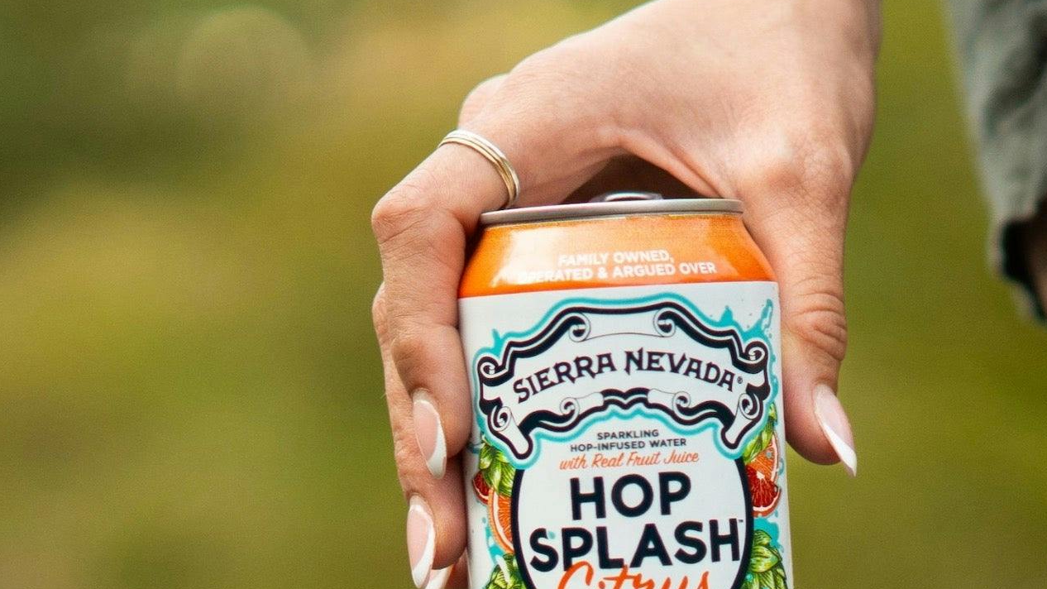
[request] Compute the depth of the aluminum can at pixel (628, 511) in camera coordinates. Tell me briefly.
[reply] I'd say 24.9 in.
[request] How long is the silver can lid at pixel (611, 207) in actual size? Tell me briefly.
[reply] Probably 2.1 in.
